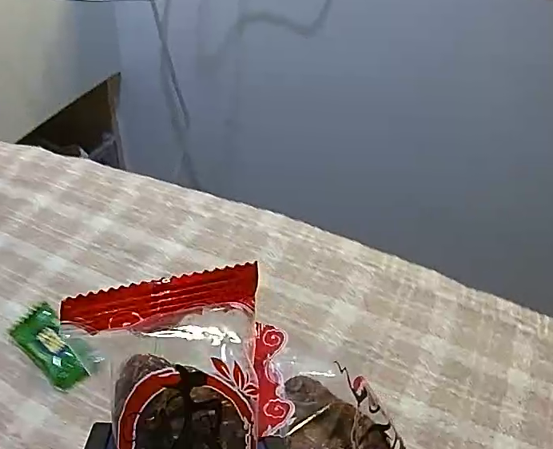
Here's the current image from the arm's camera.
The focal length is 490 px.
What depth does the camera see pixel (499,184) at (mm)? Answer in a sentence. In this image, the depth of pixel (499,184) is roughly 638 mm.
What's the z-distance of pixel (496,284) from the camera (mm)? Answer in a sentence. Pixel (496,284) appears at a camera distance of 725 mm.
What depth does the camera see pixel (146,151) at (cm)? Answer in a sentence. The distance between the lens and pixel (146,151) is 87.1 cm.
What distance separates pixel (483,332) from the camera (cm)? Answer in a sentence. Relative to the camera, pixel (483,332) sits at a depth of 23.7 cm.
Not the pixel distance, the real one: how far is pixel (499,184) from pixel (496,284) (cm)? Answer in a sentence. The Euclidean distance from pixel (499,184) to pixel (496,284) measures 17.4 cm.
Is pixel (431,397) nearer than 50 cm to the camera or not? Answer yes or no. yes
